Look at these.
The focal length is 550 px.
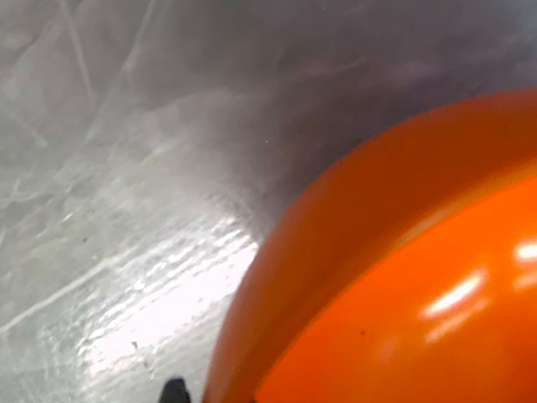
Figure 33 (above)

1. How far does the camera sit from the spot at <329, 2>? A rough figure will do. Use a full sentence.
Looking through the camera, the spot at <329, 2> is about 5 inches away.
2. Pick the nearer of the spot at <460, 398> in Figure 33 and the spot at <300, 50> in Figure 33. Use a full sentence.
In the depth comparison of the spot at <460, 398> in Figure 33 and the spot at <300, 50> in Figure 33, the closer one is the spot at <300, 50> in Figure 33.
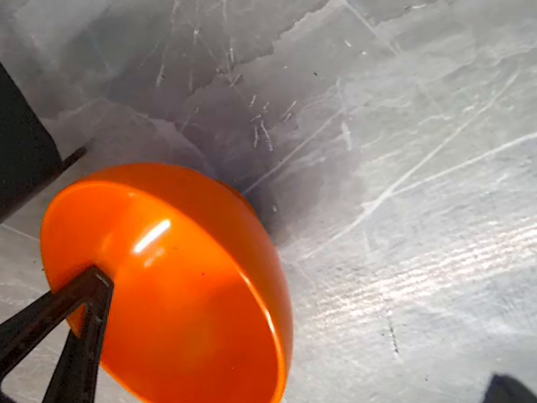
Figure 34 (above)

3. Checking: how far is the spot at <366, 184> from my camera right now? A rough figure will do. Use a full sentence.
Relative to the camera, the spot at <366, 184> sits at a depth of 9 inches.
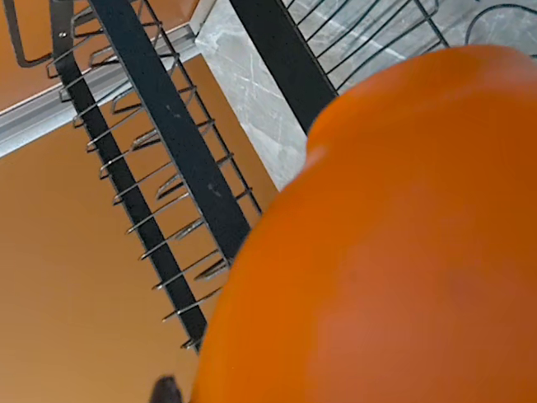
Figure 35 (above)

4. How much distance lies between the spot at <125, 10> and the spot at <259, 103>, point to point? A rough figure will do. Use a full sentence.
The real-world distance between the spot at <125, 10> and the spot at <259, 103> is approximately 19 inches.
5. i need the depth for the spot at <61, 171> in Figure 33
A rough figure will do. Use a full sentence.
In camera coordinates, the spot at <61, 171> in Figure 33 has a depth of 5 inches.
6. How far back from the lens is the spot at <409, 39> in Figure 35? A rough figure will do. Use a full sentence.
The distance from the camera to the spot at <409, 39> in Figure 35 is 17 inches.
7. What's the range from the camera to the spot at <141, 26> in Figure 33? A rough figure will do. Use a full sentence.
The scene depth at the spot at <141, 26> in Figure 33 is 5 inches.
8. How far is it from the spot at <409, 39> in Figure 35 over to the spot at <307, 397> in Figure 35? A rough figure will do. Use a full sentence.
Taking depth into account, the spot at <409, 39> in Figure 35 and the spot at <307, 397> in Figure 35 are 15 inches apart.
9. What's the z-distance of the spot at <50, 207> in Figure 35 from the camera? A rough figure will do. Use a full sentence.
The distance between the camera and the spot at <50, 207> in Figure 35 comes out to 30 inches.
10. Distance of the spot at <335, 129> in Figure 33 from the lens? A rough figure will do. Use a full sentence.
The spot at <335, 129> in Figure 33 is at a depth of 5 inches.
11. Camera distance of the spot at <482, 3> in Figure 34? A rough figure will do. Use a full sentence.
The camera is separated from the spot at <482, 3> in Figure 34 by 7 inches.
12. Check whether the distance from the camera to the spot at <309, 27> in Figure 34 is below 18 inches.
yes
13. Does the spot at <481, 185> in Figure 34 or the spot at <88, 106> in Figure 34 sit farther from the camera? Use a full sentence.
In terms of distance to the camera, between the spot at <481, 185> in Figure 34 and the spot at <88, 106> in Figure 34 the larger belongs to the spot at <88, 106> in Figure 34.
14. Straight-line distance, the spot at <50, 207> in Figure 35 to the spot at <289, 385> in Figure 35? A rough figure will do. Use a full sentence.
The 3D distance between the spot at <50, 207> in Figure 35 and the spot at <289, 385> in Figure 35 comes to 30 inches.
